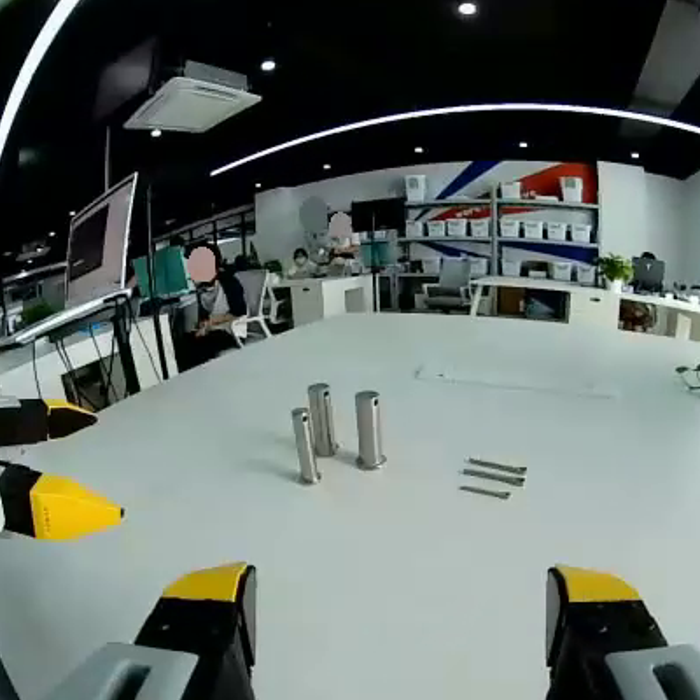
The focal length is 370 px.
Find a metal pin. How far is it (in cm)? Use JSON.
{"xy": [326, 443], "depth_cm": 33.6}
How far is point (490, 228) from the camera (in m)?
4.44
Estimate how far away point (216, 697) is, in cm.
6.7
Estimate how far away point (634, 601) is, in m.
0.09
